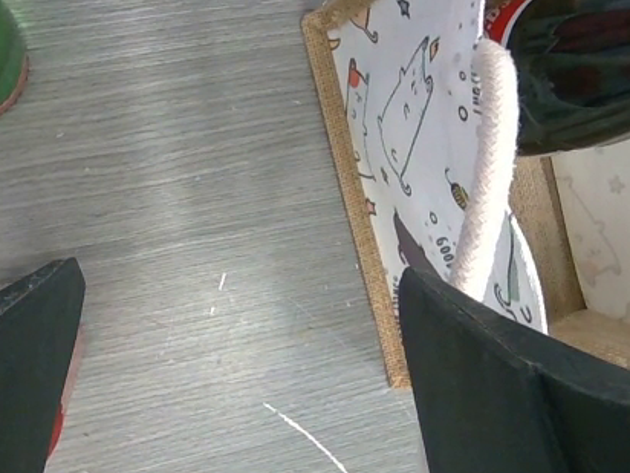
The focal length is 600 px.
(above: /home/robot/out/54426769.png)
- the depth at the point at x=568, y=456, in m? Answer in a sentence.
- The photo places the point at x=568, y=456 at a depth of 0.077 m.
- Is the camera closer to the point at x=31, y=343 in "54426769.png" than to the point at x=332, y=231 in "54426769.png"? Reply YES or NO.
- YES
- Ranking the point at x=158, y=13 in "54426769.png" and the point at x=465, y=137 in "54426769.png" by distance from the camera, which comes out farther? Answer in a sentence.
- Of the two, the point at x=158, y=13 in "54426769.png" and the point at x=465, y=137 in "54426769.png", the farther is the point at x=158, y=13 in "54426769.png".
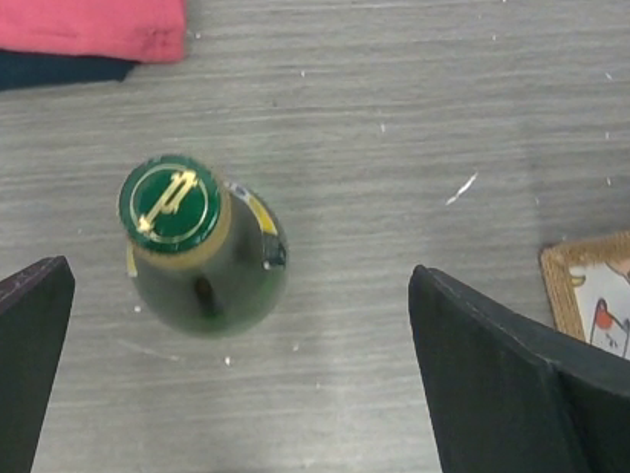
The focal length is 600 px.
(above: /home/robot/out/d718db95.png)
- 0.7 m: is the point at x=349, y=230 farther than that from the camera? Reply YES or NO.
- NO
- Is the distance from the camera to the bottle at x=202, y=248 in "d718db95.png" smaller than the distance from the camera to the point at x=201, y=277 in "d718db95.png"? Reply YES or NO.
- YES
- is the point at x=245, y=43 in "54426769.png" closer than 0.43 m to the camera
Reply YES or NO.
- YES
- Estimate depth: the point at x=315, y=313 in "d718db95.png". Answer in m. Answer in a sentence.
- Seen from the camera, the point at x=315, y=313 in "d718db95.png" lies at a depth of 0.325 m.
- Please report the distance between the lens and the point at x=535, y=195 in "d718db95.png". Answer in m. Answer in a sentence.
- The point at x=535, y=195 in "d718db95.png" sits 0.347 m from the camera.
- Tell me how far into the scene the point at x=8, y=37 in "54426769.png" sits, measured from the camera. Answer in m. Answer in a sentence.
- The z-distance from the camera to the point at x=8, y=37 in "54426769.png" is 0.230 m.
